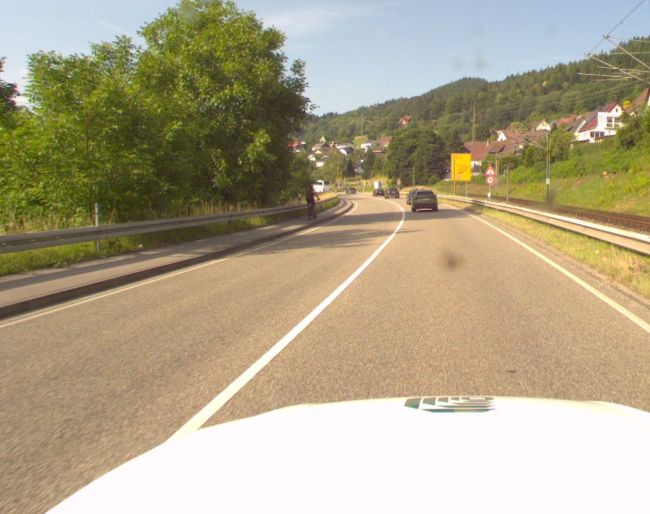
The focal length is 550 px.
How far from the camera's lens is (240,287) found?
30.0 ft

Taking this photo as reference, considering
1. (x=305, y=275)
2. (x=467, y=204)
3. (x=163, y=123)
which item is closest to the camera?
(x=305, y=275)

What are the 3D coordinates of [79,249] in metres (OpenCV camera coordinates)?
(-4.90, -0.23, 12.79)

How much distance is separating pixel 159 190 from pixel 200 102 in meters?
12.6

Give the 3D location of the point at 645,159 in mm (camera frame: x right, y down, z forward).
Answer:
(25032, -7282, 38206)

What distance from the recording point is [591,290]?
716cm

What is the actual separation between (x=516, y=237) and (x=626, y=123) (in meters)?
39.4

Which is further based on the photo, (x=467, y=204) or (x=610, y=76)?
(x=467, y=204)

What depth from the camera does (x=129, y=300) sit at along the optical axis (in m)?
8.65

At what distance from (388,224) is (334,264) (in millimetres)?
12316

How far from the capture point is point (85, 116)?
15.0 m

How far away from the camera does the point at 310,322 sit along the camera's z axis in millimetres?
6447

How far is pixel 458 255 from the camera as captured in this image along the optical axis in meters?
11.7

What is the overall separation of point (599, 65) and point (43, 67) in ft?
63.3

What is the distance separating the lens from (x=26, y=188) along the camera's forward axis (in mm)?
14790

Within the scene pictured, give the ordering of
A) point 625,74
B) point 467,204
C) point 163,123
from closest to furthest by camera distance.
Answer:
point 163,123 → point 625,74 → point 467,204

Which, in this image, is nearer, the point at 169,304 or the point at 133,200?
the point at 169,304

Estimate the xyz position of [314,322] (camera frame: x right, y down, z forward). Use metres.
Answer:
(-0.05, 0.71, 6.48)

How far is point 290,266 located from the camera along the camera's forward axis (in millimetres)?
11450

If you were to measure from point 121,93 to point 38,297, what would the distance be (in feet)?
21.3

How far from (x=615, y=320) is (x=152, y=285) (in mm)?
7406

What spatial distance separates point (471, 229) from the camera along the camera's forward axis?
18.0 m

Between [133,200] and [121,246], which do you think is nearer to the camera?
[121,246]
